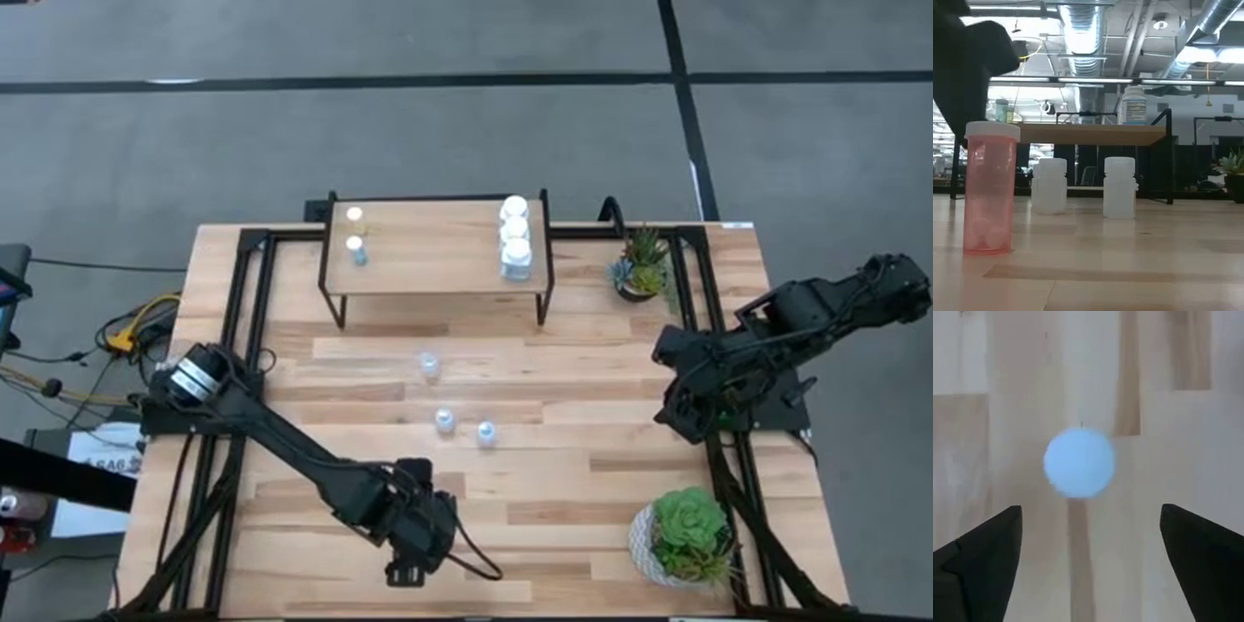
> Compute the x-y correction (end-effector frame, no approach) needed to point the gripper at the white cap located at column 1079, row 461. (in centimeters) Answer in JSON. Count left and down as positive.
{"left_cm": 0.5, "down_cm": -2.3}
